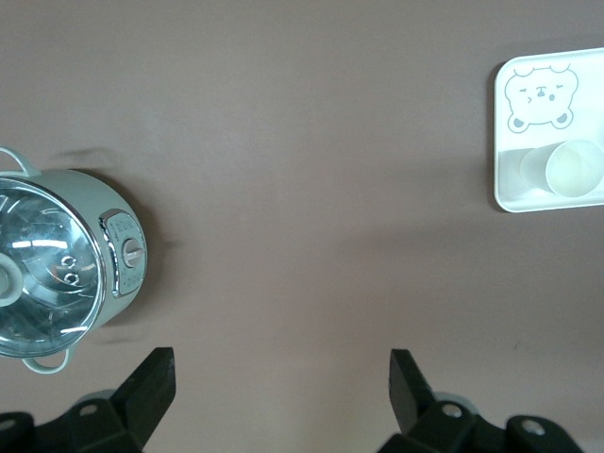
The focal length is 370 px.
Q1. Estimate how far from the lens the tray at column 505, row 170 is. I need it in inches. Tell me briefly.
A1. Roughly 21.5 inches.

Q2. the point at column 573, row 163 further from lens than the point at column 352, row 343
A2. no

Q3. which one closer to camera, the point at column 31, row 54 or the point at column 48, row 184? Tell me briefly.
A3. The point at column 48, row 184 is nearer.

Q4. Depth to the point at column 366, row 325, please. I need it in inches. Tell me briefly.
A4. Maybe 23.8 inches.

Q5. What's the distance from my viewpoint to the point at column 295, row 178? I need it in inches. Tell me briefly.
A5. 22.1 inches.

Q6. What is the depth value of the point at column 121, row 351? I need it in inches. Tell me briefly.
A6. Its depth is about 24.8 inches.

